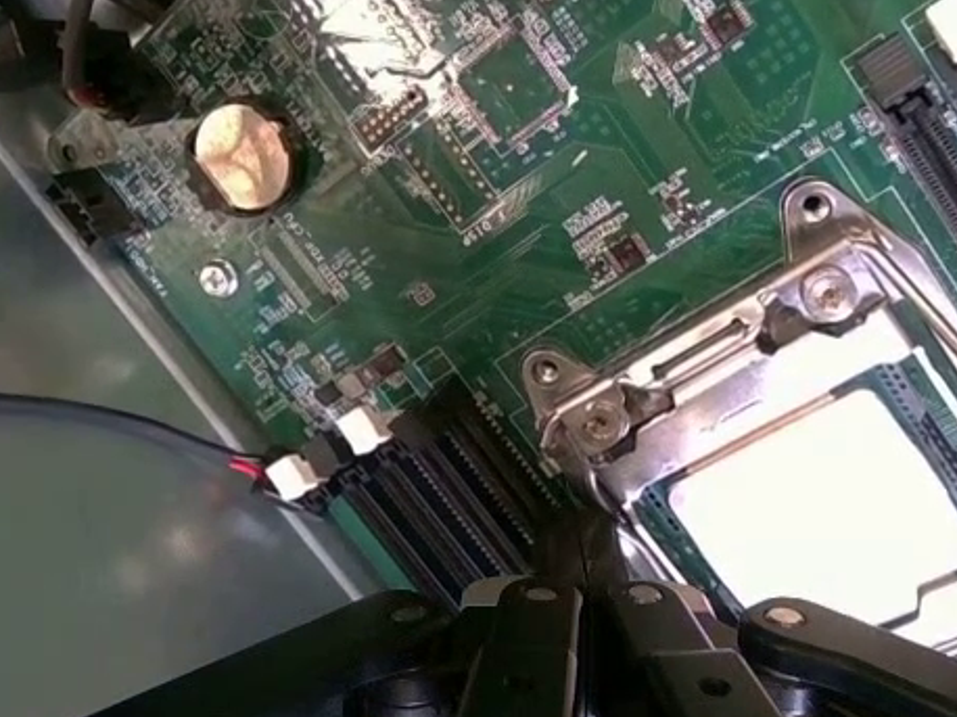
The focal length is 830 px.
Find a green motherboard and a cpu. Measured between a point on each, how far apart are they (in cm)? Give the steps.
Green motherboard: at (473, 224), depth ≈ 15.3 cm
Cpu: at (826, 502), depth ≈ 14.5 cm
Offset across the image ≈ 8.0 cm
Depth offset = 15.3 − 14.5 = 0.8 cm
Total distance = √(offset across the image² + depth offset²) = √(8.0² + 0.8²) = 8.0 cm
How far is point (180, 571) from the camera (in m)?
0.150
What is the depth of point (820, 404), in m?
0.140
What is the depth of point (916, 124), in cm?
12.5
